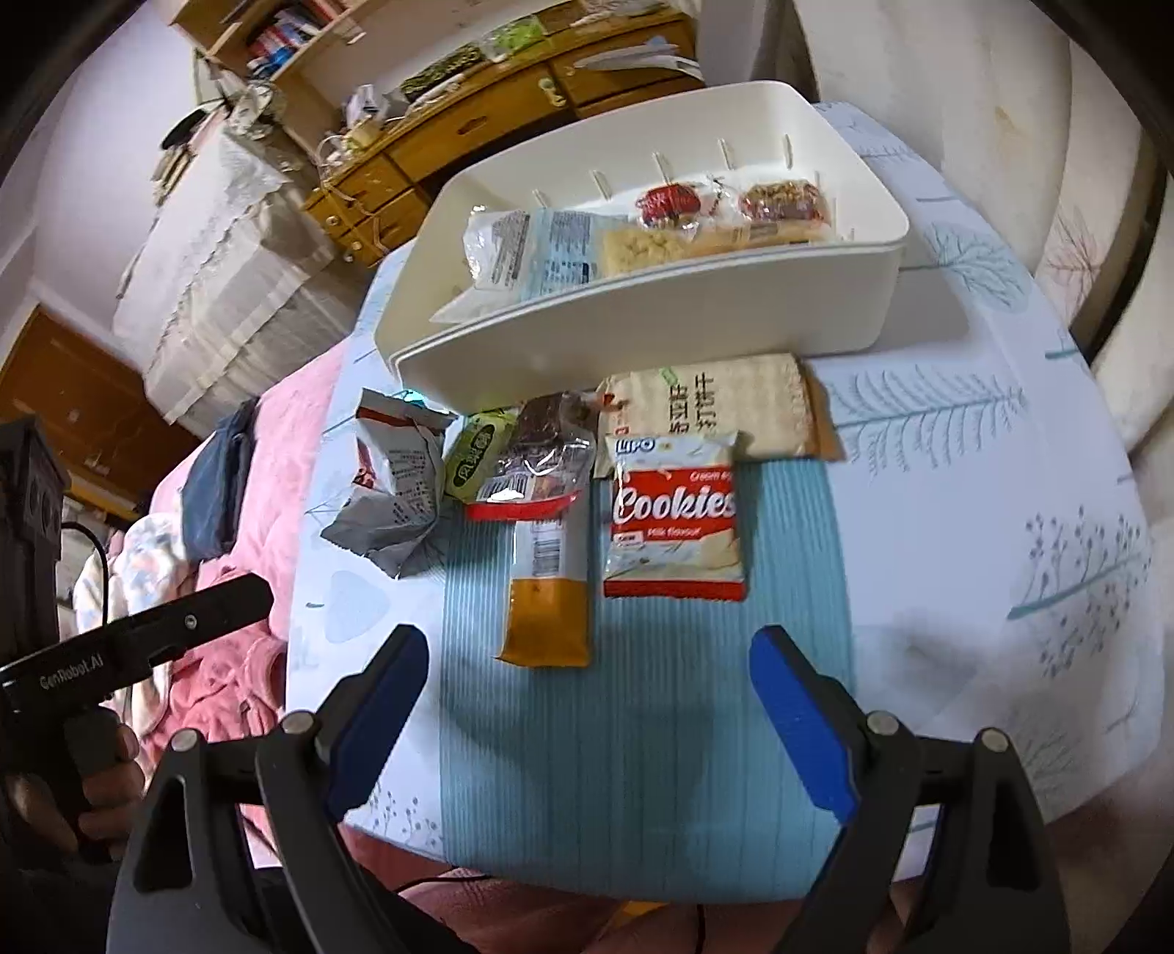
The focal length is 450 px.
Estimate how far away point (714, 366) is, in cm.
23.4
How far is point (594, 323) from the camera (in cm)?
21.2
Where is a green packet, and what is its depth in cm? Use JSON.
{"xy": [475, 455], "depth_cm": 27.9}
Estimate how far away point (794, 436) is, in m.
0.206
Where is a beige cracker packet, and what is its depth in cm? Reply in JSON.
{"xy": [760, 398], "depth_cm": 21.8}
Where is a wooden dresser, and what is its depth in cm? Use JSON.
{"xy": [373, 203], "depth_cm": 98.1}
